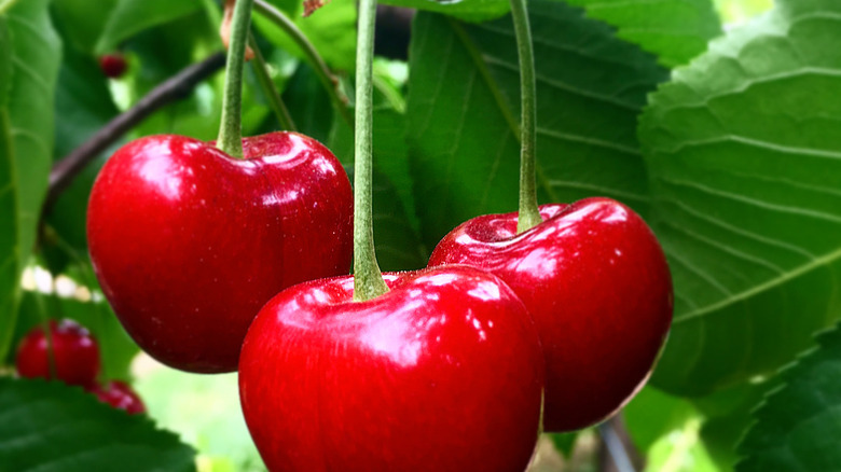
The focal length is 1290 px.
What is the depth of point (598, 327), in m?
0.12
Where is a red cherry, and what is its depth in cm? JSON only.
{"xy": [212, 238], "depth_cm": 12.3}
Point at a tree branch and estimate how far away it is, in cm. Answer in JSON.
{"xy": [128, 122], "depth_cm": 20.7}
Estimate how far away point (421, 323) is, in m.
0.12
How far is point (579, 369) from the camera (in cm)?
12.3
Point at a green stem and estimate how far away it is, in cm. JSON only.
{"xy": [270, 87], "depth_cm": 14.9}
